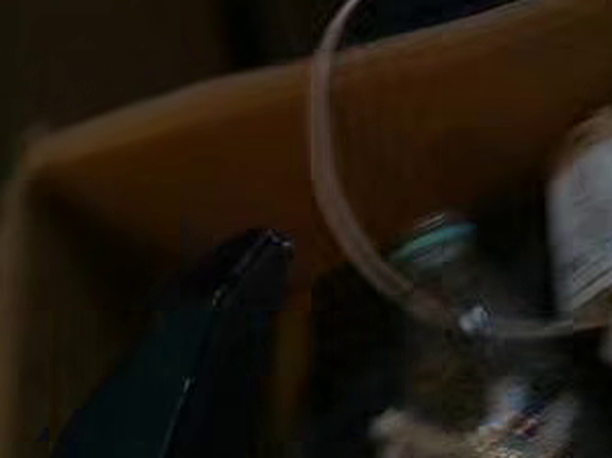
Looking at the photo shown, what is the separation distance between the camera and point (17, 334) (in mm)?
334

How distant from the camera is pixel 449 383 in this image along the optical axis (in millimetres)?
330

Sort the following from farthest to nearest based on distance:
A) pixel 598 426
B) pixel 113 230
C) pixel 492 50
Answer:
pixel 113 230 → pixel 492 50 → pixel 598 426

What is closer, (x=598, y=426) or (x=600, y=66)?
(x=598, y=426)

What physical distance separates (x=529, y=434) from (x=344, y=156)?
150 millimetres

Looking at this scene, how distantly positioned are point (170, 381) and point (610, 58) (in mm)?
331

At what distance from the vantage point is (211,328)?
8.3 centimetres

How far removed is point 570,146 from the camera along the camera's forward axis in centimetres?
38.5

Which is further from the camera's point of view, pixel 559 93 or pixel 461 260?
pixel 559 93

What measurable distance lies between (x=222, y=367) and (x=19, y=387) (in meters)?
0.262

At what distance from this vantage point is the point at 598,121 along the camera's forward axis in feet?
1.234

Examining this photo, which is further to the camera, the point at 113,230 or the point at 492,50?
the point at 113,230

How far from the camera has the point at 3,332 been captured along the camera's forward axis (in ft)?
1.092

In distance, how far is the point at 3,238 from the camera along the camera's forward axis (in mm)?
355

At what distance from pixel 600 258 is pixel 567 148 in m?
0.099

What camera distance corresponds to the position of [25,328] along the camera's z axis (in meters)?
0.339

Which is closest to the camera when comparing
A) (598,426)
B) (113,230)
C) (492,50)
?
(598,426)

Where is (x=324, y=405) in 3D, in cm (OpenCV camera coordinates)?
(0.9, 7.8, 38.6)

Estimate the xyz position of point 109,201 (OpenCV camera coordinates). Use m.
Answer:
(-0.086, -0.013, 0.395)

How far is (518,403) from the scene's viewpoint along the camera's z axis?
0.312 meters

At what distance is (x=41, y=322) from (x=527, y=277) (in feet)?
0.658

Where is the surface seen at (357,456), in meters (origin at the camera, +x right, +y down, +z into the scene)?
(0.021, 0.090, 0.345)

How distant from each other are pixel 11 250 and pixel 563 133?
0.810ft
